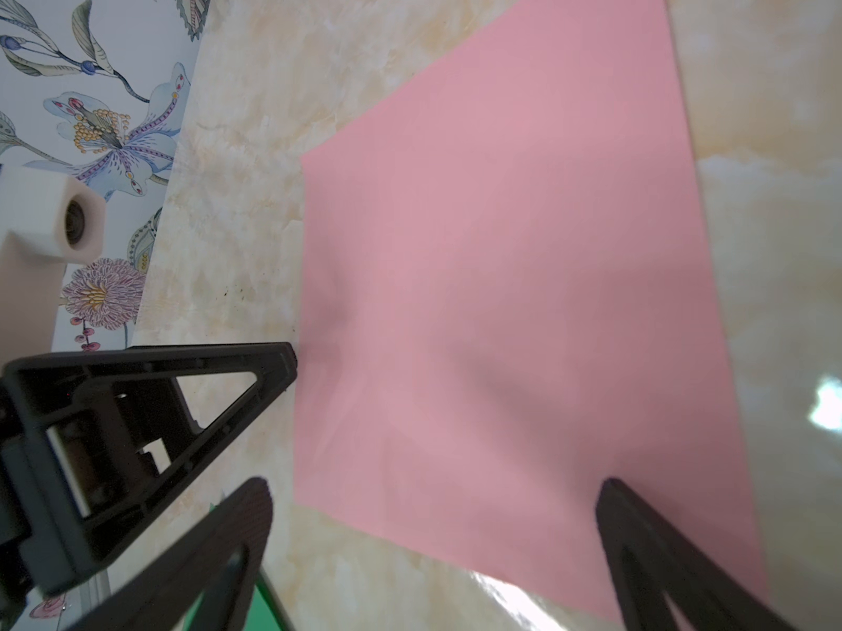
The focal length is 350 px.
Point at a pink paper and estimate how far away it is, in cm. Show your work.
Pixel: (514, 366)
Edges: (453, 51), (539, 594)
Apparent size = sqrt((539 - 453)^2 + (594 - 51)^2) = 550 px
Actual size: about 18.7 cm
Distance from the camera = focal length * actual size / apparent size = 350 * 18.7 / 550 = 11.9 cm
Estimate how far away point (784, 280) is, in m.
0.079
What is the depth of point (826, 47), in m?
0.079
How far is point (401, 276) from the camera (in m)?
0.155
